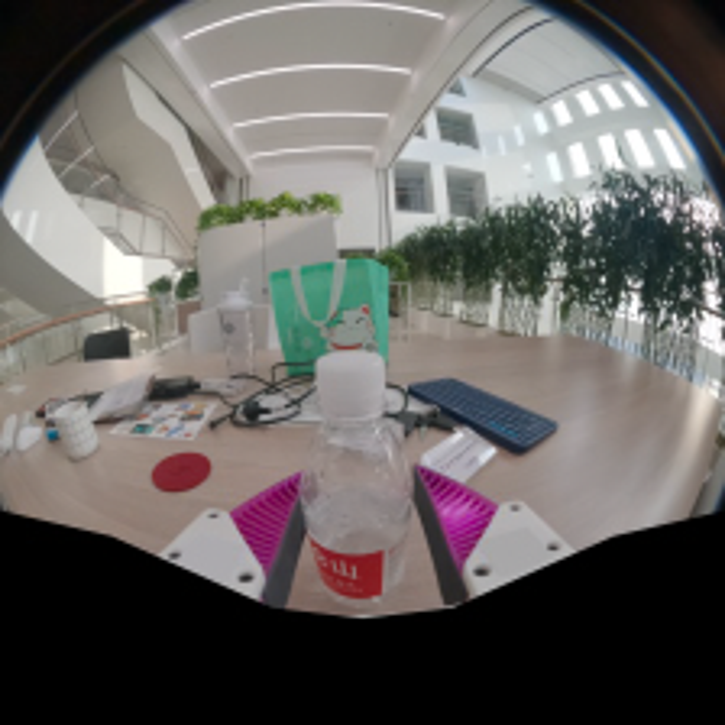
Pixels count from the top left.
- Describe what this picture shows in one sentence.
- A gripper with magenta pads is around a clear plastic bottle at a wooden table holding a green bag, cables, a keyboard and other items, in a bright white building with plants.
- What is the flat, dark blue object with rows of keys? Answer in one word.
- Keyboard
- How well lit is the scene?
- The scene is brightly lit, with daylight and strips of light on the ceiling.
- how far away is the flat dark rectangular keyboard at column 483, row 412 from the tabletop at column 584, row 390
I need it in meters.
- About 0.32 meters.
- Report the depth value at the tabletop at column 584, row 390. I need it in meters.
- About 0.49 meters.
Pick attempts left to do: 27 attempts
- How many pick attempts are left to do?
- There are 27 attempts left to do.
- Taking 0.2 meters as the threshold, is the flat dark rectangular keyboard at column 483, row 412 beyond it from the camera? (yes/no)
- Yes.
